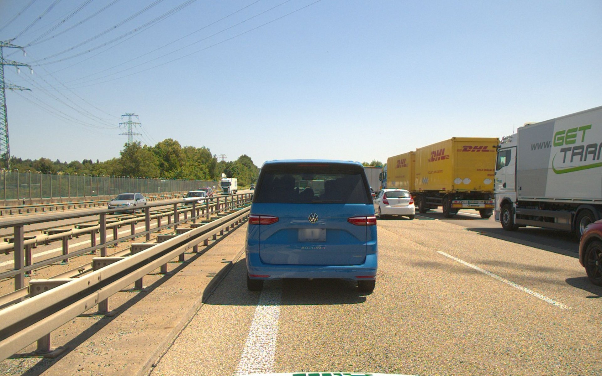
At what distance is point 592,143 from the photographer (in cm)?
1383

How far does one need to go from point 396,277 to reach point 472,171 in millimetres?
19260

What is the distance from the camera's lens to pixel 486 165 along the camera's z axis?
1038 inches

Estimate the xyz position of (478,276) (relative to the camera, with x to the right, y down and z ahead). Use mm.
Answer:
(3009, 1524, 8822)

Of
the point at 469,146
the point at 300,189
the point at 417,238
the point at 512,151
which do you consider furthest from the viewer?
the point at 469,146

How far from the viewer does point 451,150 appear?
26384 millimetres

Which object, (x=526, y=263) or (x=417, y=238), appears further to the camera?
(x=417, y=238)

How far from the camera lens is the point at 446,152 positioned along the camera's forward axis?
27063 millimetres

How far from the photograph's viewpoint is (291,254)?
677 centimetres

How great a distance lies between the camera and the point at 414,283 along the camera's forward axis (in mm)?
8135

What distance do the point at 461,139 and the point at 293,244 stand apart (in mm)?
21430

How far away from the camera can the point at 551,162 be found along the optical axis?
15.9 metres

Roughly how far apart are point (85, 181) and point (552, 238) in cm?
5338

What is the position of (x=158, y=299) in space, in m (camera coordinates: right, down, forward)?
(-1.89, 1.40, 6.51)

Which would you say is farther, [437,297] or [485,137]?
[485,137]

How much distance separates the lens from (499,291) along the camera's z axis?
748 cm

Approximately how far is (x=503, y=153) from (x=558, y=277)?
11974 millimetres

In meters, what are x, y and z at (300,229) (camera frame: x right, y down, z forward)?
(-0.07, 0.57, 6.81)

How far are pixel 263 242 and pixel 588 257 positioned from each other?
18.5 feet

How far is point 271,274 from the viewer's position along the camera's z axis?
264 inches

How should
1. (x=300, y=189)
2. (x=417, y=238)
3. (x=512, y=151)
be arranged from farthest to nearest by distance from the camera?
(x=512, y=151) → (x=417, y=238) → (x=300, y=189)

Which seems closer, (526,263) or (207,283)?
(207,283)

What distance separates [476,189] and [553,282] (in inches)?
734
